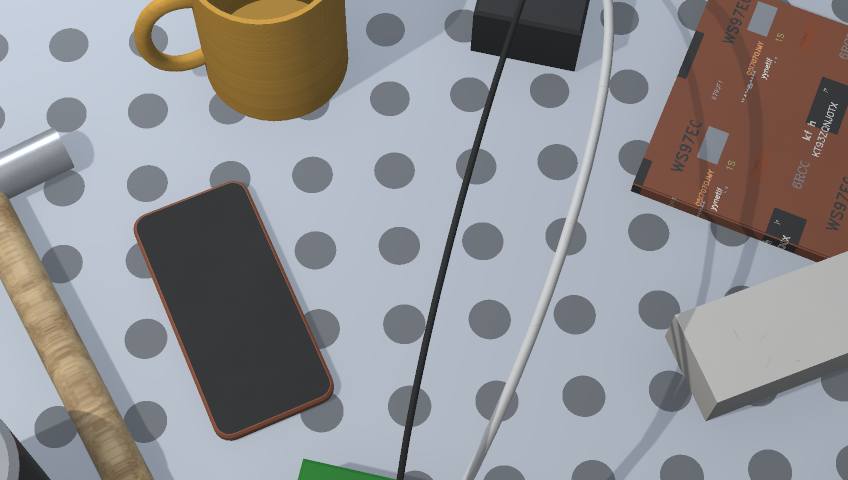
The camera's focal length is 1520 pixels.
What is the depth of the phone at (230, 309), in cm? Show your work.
Real size ~ 7.1 cm
Edge pixels: (175, 333), (290, 285)
Size in pixels = sqrt((290 - 175)**2 + (333 - 285)**2) = 125 px
Distance from the camera = focal length * real size / size in pixels = 1520 * 7.1 / 125 = 86.3 cm
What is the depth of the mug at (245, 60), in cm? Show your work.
Real size ~ 12.1 cm
Edge pixels: (145, 60), (347, 60)
Size in pixels = 347 - 145 = 202 px
Distance from the camera = focal length * real size / size in pixels = 1520 * 12.1 / 202 = 91.0 cm
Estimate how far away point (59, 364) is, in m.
0.841
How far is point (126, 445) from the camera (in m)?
0.825
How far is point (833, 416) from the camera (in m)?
0.861
